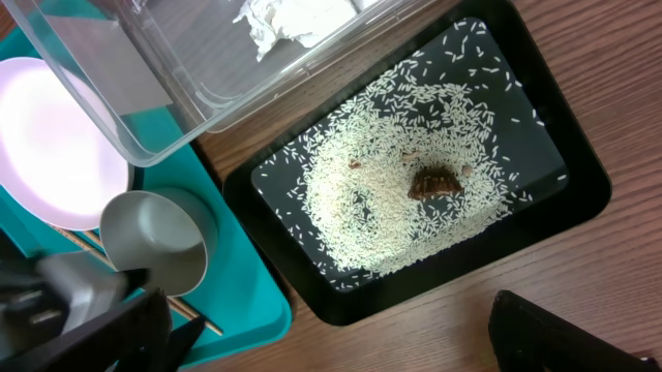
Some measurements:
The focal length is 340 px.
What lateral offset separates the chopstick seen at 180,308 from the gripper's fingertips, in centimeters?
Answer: 18.5cm to the left
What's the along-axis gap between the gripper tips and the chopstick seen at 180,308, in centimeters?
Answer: 23.9cm
